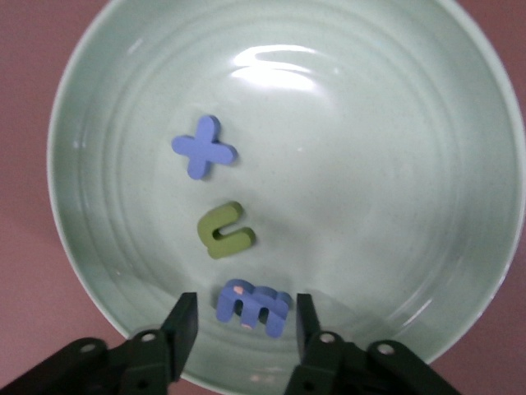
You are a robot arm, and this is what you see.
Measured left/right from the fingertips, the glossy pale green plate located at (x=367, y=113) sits 2.2 in right.
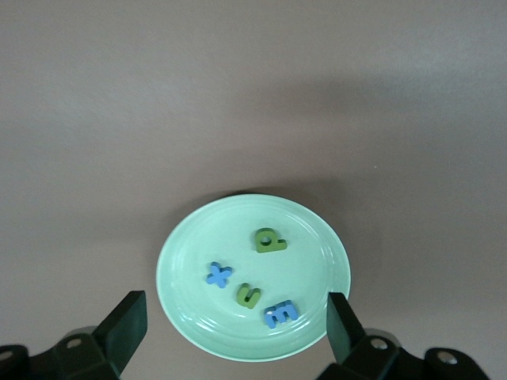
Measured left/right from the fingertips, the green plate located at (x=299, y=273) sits 2.3 in right.
